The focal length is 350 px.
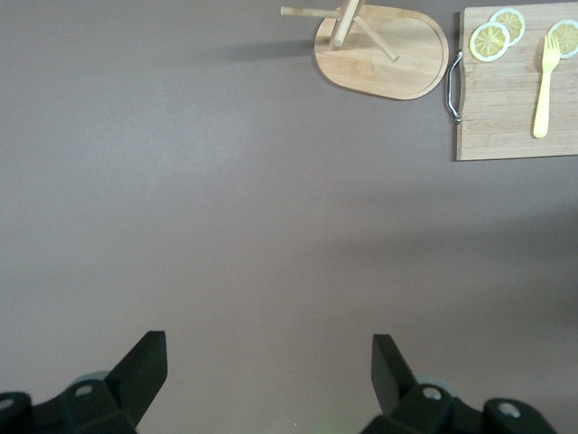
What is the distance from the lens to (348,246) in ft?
2.046

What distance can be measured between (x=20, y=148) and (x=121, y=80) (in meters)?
0.208

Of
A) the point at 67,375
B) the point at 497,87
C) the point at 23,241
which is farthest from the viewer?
the point at 67,375

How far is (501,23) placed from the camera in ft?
1.803

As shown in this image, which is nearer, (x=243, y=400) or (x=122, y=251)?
(x=122, y=251)

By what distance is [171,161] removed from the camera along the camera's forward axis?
1.949 feet

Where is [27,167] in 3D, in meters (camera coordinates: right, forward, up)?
(-0.450, 0.590, 0.090)

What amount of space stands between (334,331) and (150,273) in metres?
0.351

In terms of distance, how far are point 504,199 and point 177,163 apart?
1.887 feet

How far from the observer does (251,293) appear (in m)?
0.633

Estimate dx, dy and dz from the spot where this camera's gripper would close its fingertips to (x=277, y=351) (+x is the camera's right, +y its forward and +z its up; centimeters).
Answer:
(-1.6, 48.8, -18.1)

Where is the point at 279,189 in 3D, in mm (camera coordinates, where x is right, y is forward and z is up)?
(-21, 606, 54)

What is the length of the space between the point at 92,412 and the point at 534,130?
695 mm

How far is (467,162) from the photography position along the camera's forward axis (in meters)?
0.605

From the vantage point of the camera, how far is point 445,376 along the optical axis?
0.666 m

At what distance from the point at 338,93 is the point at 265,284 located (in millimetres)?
353

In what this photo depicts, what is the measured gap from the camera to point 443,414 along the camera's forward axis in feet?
0.319

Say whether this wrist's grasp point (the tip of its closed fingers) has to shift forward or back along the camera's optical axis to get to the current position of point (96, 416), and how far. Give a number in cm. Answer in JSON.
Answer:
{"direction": "back", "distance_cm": 6.8}

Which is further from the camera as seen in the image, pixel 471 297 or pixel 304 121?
pixel 471 297

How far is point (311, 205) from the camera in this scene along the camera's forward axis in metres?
0.611

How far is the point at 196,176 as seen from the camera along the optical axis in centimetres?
59.9

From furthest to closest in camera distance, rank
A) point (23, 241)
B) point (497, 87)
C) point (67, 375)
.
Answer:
point (67, 375), point (23, 241), point (497, 87)

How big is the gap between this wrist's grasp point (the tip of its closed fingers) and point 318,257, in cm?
46.5

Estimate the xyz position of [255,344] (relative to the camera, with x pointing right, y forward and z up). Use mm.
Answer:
(-68, 649, -230)

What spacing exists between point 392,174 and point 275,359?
398 mm

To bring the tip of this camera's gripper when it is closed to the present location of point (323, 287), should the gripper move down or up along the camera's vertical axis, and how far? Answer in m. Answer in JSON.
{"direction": "down", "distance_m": 0.057}

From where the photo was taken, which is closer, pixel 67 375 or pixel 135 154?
pixel 135 154
